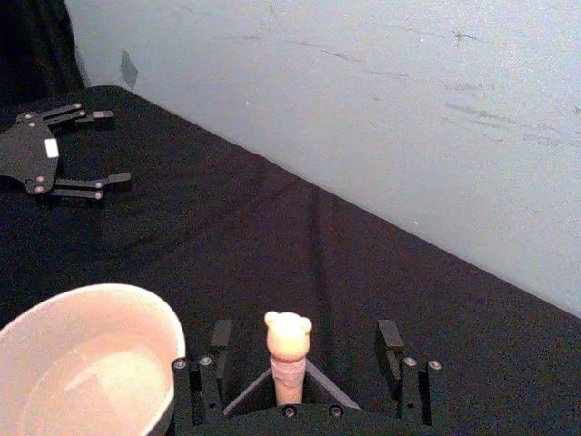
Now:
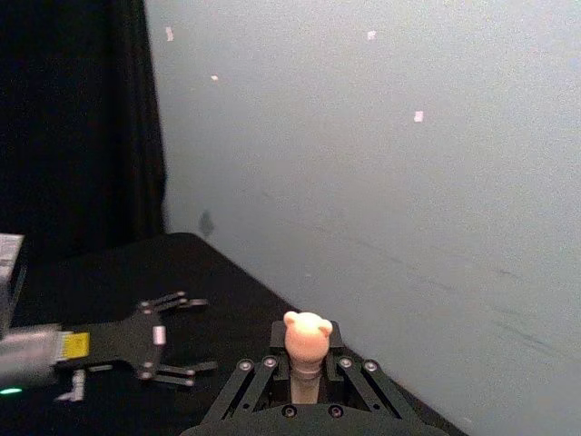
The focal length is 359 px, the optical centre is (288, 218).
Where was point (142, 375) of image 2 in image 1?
[33, 189]
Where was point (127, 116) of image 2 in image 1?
out of view
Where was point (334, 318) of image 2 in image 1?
[278, 147]
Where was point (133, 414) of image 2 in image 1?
[55, 251]
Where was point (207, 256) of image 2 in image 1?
[133, 104]
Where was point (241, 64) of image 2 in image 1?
out of view
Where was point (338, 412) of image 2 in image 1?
on the gripper
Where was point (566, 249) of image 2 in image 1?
out of view
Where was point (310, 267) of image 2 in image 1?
[247, 91]
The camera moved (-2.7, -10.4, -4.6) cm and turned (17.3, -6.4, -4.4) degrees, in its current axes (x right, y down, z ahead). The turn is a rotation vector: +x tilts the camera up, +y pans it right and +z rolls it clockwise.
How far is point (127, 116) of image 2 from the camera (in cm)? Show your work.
Match in image 1: out of view, so can't triangulate
Depth ≈ 86.0 cm
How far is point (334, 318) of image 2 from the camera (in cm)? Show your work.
Match in image 1: (278, 147)
Lens distortion: small
With the camera's turn undone = (278, 147) rotated by (-17.3, 6.4, 4.4) degrees = (320, 257)
Shift in y = 257 − 318 = -61 px
Pixels from centre = 257 − 218 = 39 px
Depth = (focal length × move down − pixels from centre × move ahead) / shift = (359 × (-10.4) − 39 × (-4.6)) / (-61) = (-3733.6 − (-179.4)) / (-61) = -3554.2 / (-61) = 58.3 cm
